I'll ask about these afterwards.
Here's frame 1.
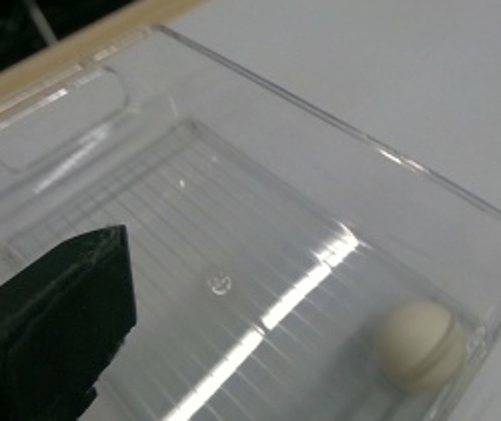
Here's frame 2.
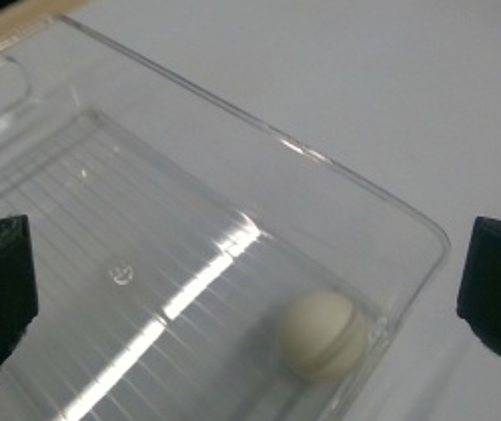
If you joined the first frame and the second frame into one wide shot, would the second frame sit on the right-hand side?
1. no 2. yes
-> 2. yes
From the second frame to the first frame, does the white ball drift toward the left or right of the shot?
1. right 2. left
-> 1. right
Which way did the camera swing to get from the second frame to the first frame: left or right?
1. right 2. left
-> 2. left
